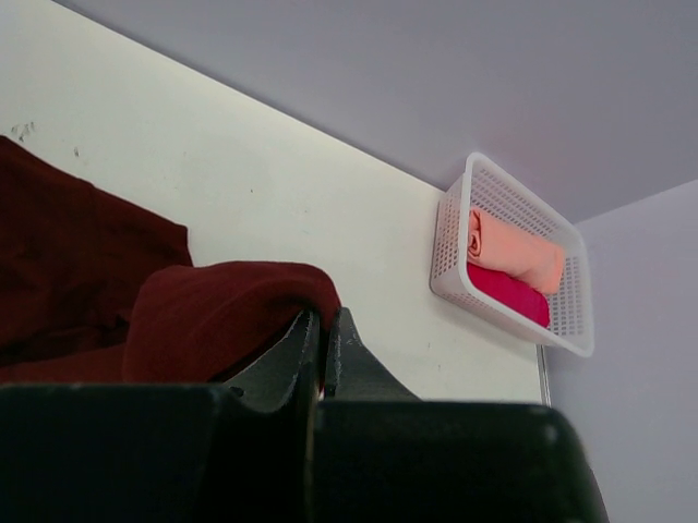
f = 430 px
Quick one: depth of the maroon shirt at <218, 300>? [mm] 146mm, roughly.
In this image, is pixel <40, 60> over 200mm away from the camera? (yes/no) Yes
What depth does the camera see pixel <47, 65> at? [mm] Close to 458mm.
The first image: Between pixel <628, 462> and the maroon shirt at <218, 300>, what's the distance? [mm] I get 851mm.
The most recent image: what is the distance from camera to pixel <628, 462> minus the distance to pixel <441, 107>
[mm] 109mm farther.
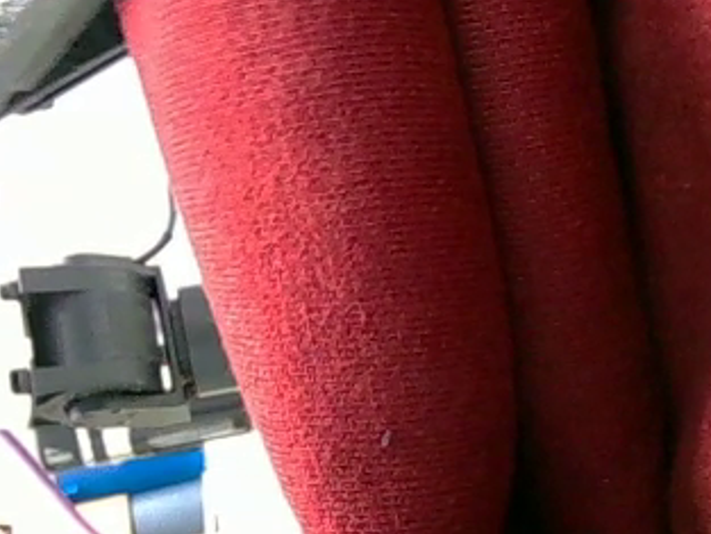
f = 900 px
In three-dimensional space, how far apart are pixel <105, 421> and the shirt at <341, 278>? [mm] I get 440mm.
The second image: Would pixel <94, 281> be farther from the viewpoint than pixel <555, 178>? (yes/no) Yes
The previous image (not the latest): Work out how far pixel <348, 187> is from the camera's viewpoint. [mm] About 664mm.
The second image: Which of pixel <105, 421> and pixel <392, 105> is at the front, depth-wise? That's pixel <392, 105>.
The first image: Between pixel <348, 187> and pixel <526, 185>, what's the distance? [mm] About 359mm, straight-line.
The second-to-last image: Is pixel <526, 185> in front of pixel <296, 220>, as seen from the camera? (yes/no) No
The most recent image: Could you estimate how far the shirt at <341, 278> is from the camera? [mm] It's 78mm away.
